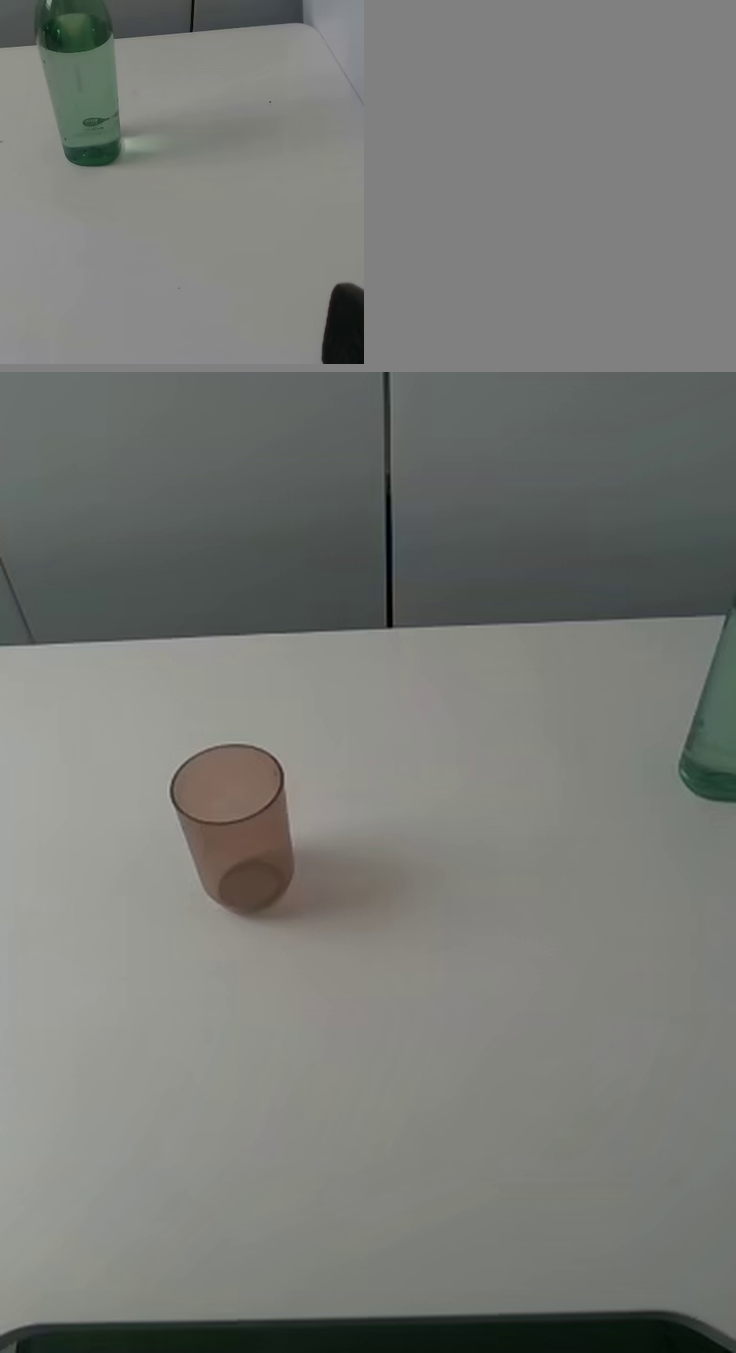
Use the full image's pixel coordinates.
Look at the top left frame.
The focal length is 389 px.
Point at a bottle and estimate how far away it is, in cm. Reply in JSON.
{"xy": [83, 83], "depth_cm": 37.1}
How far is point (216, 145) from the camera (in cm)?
46.4
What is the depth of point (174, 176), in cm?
43.6
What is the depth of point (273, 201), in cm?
41.2
